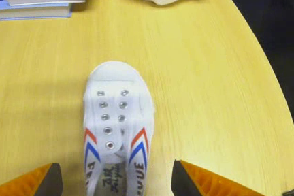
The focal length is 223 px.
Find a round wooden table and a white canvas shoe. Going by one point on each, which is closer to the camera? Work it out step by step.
Round wooden table: pixel (3, 84), depth ~ 33.4 cm
White canvas shoe: pixel (118, 144), depth ~ 23.3 cm
Depths: 23.3 < 33.4
Answer: white canvas shoe
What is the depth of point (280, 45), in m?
0.686
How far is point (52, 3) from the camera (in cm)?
39.6
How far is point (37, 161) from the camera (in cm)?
25.7
